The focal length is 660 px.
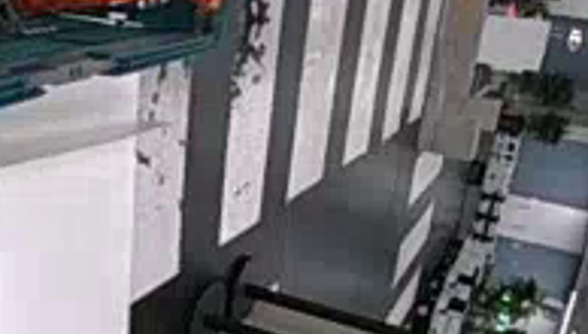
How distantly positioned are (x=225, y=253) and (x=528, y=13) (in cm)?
696.4

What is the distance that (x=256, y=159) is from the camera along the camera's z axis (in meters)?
2.925

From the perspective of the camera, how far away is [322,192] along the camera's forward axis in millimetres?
4021

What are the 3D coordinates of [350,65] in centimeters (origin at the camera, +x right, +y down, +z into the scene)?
(31.8, -58.1, 389.9)

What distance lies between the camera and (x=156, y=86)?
2.063m

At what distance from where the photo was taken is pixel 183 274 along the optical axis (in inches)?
98.15

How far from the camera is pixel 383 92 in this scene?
483.5cm

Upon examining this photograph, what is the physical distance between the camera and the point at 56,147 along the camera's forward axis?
522mm

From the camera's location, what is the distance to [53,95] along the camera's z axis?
0.546 meters

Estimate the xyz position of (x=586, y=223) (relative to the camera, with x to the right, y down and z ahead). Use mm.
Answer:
(6430, 1263, 14767)

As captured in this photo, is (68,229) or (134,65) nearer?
(134,65)

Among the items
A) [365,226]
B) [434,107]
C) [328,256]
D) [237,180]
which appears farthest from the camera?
[434,107]

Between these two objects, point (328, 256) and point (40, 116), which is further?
point (328, 256)

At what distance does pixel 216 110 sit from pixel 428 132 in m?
4.547

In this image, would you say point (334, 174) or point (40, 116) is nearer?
point (40, 116)

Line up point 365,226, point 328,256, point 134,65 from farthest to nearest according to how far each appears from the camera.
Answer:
point 365,226 → point 328,256 → point 134,65

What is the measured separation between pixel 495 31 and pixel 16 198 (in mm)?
8414

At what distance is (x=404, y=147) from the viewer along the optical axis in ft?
19.922

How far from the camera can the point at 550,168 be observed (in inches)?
590.73

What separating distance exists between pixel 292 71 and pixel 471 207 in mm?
11891

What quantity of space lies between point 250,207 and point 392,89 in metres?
2.444

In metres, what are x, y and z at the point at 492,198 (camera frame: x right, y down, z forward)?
(4.427, 0.740, 14.980)

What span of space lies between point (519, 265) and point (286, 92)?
13.530 m
